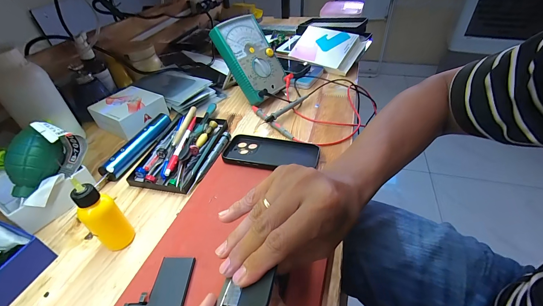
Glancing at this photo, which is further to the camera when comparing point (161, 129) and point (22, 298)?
point (161, 129)

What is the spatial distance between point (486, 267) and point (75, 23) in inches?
36.53

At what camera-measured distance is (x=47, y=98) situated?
1.386ft

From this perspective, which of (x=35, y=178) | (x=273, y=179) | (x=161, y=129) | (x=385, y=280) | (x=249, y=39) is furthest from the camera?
(x=249, y=39)

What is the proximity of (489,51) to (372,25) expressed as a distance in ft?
2.721

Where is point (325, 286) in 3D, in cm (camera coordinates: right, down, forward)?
(5.5, 13.6, 26.2)

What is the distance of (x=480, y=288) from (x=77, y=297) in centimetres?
51.1

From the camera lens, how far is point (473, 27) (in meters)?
1.458

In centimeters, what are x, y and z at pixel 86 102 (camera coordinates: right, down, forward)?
(-37.4, -10.2, 52.0)

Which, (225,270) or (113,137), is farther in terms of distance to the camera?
(113,137)

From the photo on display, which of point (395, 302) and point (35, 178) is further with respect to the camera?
point (395, 302)

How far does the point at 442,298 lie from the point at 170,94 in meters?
0.585

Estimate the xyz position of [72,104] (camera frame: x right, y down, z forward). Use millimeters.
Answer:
(-392, -96, 507)

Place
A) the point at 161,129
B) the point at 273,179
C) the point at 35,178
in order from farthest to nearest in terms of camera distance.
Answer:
1. the point at 161,129
2. the point at 35,178
3. the point at 273,179

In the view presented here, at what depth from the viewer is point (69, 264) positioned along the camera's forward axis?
30.1cm

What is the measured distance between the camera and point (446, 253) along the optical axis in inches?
15.36

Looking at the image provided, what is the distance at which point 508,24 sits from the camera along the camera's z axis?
4.253ft

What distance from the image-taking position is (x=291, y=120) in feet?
1.651

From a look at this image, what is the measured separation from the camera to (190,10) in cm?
91.6

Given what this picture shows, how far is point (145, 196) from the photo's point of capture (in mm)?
374

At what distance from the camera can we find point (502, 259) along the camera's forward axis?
39.8 cm

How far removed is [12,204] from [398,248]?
58.0 cm

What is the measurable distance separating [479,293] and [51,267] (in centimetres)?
55.5
